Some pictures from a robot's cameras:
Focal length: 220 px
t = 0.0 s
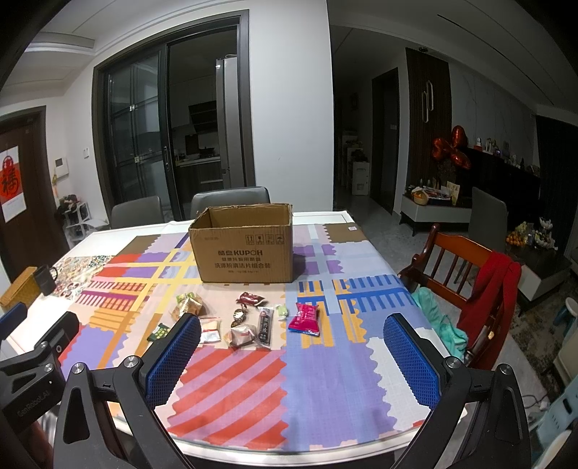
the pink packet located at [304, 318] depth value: 15.6 inches
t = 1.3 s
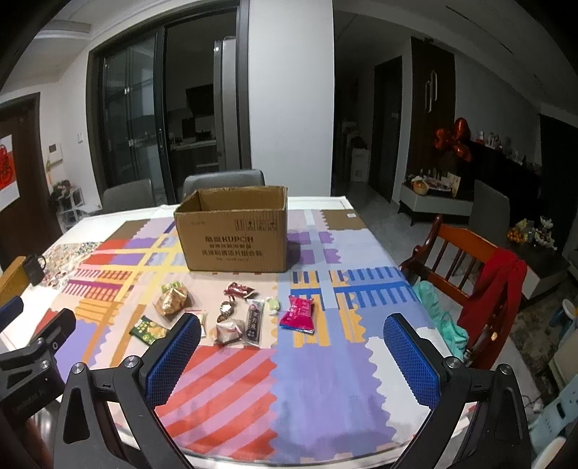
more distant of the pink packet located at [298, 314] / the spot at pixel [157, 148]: the spot at pixel [157, 148]
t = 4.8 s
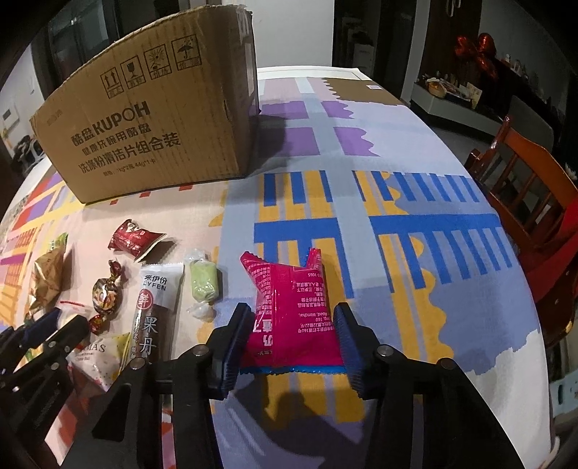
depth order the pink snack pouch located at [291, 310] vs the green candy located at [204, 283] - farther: the green candy
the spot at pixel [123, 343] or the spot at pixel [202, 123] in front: the spot at pixel [123, 343]
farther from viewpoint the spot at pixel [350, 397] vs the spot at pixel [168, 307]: the spot at pixel [168, 307]
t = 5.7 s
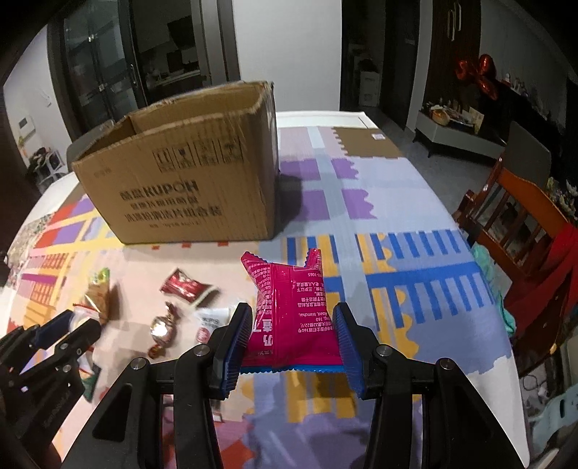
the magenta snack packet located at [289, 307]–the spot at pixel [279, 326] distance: 0.4 inches
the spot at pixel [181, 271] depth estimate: 9.0 inches
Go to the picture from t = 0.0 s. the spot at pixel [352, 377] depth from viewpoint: 12.0 inches
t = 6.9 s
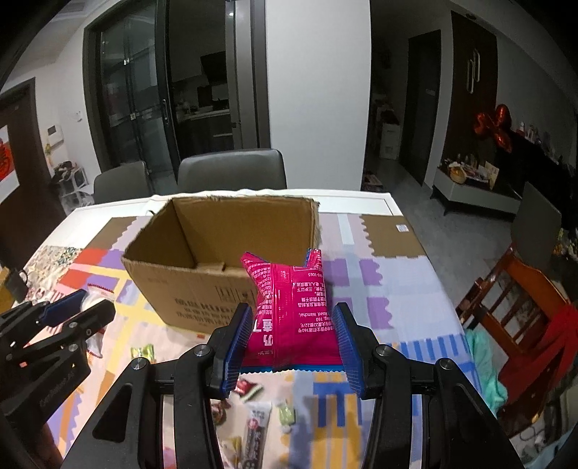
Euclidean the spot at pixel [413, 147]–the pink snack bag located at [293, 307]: 131.1 inches
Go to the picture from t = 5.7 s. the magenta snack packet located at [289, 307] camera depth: 3.9 inches
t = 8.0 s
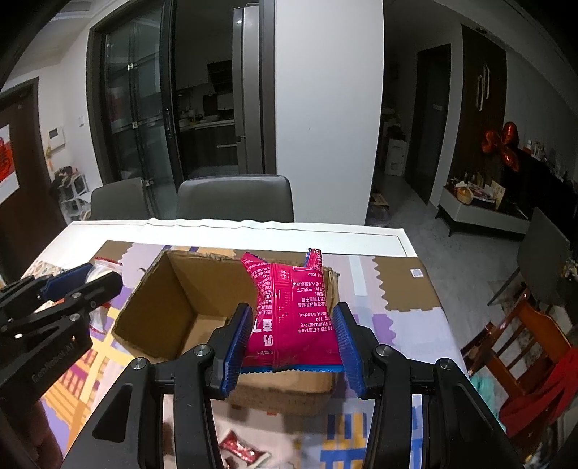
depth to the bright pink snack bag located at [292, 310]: 4.0 inches
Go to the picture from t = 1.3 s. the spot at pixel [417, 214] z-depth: 89.8 inches
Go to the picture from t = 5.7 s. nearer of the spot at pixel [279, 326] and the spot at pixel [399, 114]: the spot at pixel [279, 326]
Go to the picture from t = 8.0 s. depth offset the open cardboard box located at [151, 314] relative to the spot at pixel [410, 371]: 7.2 inches
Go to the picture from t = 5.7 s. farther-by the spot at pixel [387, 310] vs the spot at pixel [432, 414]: 6.0 inches
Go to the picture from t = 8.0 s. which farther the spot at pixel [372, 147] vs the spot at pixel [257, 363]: the spot at pixel [372, 147]
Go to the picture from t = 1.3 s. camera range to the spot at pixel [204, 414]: 8.9 inches
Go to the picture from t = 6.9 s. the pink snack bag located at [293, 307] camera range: 3.9 inches
